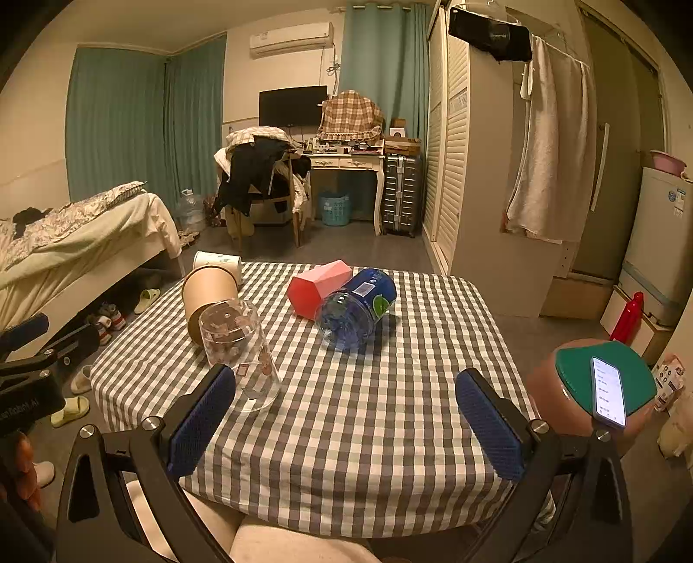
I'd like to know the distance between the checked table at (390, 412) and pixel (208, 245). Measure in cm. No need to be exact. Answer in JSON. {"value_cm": 231}
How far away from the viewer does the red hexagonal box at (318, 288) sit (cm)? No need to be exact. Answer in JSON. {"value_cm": 35}
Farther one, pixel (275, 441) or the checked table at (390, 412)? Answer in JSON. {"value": "checked table at (390, 412)"}
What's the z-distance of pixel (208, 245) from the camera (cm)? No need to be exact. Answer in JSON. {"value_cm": 211}
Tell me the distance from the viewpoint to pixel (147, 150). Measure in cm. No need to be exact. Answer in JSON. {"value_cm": 228}
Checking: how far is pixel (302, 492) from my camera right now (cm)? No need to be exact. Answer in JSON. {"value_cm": 18}
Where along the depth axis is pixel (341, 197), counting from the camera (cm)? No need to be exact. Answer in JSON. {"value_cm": 242}
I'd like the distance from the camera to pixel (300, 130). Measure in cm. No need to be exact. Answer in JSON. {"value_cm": 235}
